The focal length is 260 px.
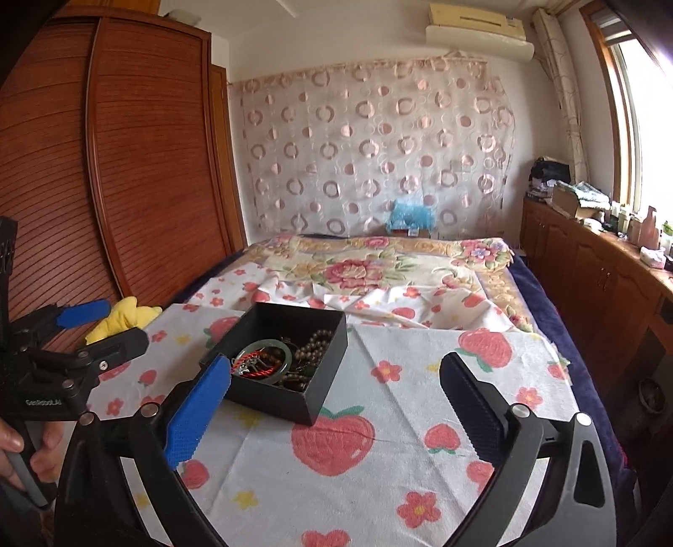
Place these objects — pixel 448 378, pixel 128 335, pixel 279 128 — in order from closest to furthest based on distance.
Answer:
pixel 448 378 < pixel 128 335 < pixel 279 128

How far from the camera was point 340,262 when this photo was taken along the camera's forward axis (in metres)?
1.270

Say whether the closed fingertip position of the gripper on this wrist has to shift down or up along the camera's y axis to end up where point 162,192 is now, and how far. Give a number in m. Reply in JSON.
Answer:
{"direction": "up", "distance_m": 0.427}

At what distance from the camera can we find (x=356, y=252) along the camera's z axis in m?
1.346

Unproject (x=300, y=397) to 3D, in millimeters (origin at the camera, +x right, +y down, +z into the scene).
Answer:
(-30, 97, 205)

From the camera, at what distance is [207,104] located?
100.8cm

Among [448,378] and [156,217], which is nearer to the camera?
[448,378]

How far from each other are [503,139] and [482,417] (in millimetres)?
2202

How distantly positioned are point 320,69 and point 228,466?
2348 millimetres

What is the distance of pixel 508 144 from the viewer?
4.803ft

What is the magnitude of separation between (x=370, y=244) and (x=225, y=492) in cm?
133.9

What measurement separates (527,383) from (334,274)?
97.7 centimetres

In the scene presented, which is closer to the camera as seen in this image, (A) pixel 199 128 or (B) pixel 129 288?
(B) pixel 129 288

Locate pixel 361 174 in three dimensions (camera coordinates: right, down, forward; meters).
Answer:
(0.210, -0.867, 1.936)

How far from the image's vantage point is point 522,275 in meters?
0.954

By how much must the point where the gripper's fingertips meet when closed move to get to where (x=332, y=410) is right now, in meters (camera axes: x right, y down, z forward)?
(-0.005, 0.095, 0.118)

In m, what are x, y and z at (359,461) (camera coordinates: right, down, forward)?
(0.021, 0.159, 0.192)

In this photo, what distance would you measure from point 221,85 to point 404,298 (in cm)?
231.0

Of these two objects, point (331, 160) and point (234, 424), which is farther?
point (331, 160)

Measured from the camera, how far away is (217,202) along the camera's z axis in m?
1.262

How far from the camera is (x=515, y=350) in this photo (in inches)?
10.91

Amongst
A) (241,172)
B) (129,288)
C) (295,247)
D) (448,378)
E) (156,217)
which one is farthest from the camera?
(241,172)

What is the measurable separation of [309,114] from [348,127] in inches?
13.49

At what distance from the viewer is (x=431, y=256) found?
4.024 feet

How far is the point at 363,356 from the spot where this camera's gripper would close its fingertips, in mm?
195

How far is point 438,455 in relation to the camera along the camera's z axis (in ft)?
0.603

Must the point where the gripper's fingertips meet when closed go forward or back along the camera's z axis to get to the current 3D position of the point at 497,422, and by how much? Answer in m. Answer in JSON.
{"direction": "back", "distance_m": 0.071}
